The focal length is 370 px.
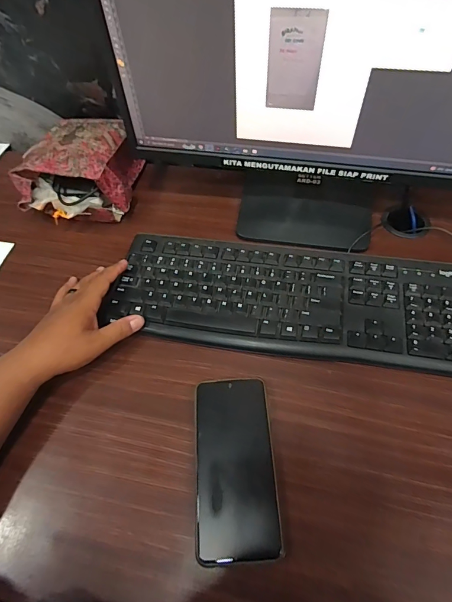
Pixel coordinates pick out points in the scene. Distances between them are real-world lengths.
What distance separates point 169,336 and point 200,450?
142 mm

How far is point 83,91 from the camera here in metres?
0.58

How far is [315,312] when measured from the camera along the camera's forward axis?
0.43 metres

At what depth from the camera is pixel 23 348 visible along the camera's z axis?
1.264 ft

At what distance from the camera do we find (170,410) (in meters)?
0.41

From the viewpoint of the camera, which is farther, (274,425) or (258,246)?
(258,246)

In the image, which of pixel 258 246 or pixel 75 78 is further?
pixel 75 78

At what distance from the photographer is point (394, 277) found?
0.45 m

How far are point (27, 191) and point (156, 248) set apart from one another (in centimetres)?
21.5

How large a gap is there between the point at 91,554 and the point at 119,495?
5.1 cm

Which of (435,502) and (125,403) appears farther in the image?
(125,403)

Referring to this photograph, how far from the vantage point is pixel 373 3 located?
333 millimetres

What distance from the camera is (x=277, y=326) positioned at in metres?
0.43

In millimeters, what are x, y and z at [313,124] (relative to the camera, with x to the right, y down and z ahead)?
(103, -209, 433)

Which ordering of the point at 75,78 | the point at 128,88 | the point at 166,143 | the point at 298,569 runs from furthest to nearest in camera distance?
1. the point at 75,78
2. the point at 166,143
3. the point at 128,88
4. the point at 298,569

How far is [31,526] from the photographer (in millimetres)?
351

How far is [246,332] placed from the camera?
43.0cm

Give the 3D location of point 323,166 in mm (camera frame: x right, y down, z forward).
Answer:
(127, -176, 479)

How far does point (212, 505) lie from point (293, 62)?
45.1cm

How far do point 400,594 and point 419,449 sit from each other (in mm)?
123

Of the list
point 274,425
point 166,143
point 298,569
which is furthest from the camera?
point 166,143

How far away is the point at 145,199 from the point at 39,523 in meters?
0.45

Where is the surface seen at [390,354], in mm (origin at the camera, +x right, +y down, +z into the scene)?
(181, 59, 403)
